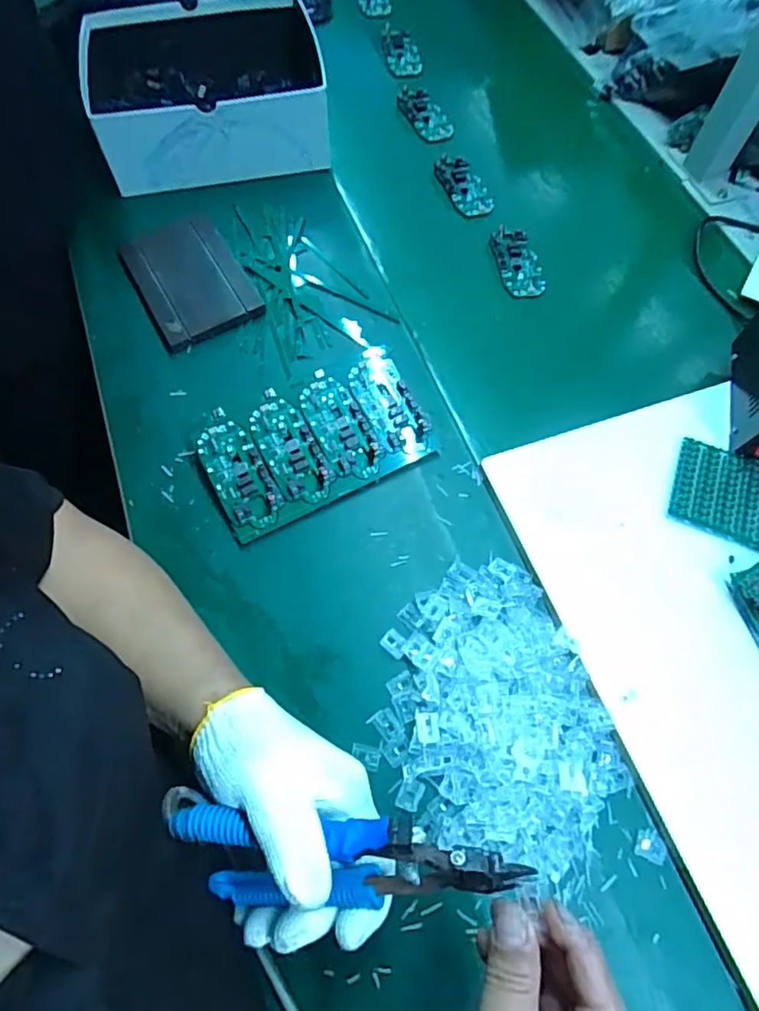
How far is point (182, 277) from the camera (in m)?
0.57
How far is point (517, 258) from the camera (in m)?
0.63
